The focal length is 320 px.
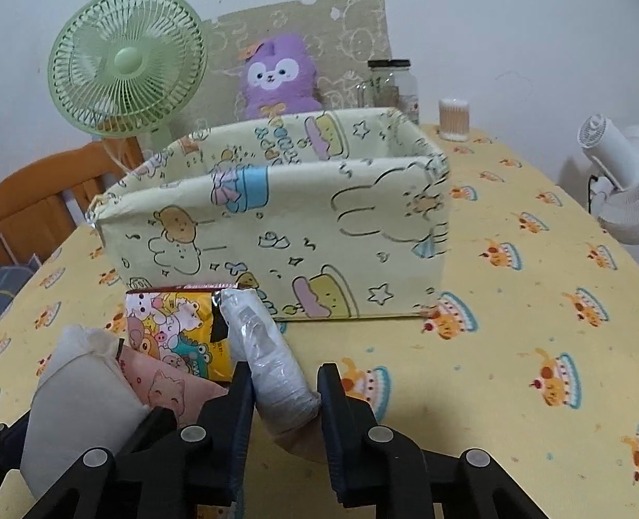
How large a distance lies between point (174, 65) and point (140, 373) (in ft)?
1.259

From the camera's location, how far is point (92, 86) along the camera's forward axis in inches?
11.18

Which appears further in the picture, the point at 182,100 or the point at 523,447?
the point at 182,100

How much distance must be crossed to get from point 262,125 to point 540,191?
0.325 metres

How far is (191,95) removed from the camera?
1.255ft

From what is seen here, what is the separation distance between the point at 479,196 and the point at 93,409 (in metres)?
0.365

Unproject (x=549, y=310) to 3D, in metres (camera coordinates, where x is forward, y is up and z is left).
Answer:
(0.177, -0.029, -0.158)

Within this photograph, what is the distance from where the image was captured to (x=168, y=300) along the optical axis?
0.156 meters

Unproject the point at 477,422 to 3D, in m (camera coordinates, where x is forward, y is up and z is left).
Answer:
(0.128, -0.075, -0.079)

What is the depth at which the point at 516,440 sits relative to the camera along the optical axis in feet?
0.377

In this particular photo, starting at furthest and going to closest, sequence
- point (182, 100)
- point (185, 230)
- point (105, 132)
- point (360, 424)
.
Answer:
point (182, 100) > point (105, 132) > point (185, 230) > point (360, 424)

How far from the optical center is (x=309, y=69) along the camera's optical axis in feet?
1.597

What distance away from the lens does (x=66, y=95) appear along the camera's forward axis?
27.5 cm

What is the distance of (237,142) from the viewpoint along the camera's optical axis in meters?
0.271

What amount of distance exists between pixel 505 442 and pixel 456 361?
2.14 inches

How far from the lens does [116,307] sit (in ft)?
0.761

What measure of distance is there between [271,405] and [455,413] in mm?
94

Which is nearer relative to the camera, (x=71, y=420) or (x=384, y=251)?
(x=71, y=420)

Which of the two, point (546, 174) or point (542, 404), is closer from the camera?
point (542, 404)

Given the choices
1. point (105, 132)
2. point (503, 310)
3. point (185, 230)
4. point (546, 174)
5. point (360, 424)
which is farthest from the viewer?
point (546, 174)

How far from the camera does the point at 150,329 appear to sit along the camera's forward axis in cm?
15.6

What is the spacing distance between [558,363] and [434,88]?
58.3 centimetres

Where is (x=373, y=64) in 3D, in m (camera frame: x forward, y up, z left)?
(0.450, 0.318, -0.094)
